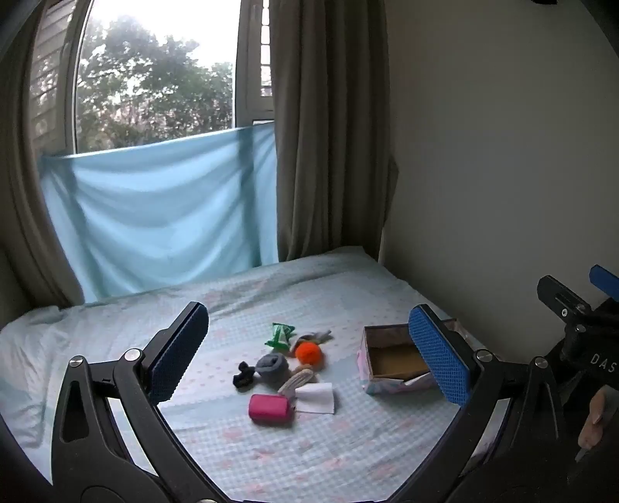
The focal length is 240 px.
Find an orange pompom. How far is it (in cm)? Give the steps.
Location: (308, 353)
Edge pixels: (294, 351), (322, 354)
Span in pixels = sqrt((322 - 294)**2 + (354 - 351)**2) = 28 px
Physical span ~ 7.9 cm
Depth = focal length * physical span / span in pixels = 240 * 7.9 / 28 = 67.7 cm
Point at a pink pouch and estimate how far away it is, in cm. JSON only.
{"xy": [265, 407], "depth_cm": 48.3}
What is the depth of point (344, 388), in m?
0.563
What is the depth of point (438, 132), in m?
0.771
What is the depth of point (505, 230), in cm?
60.3
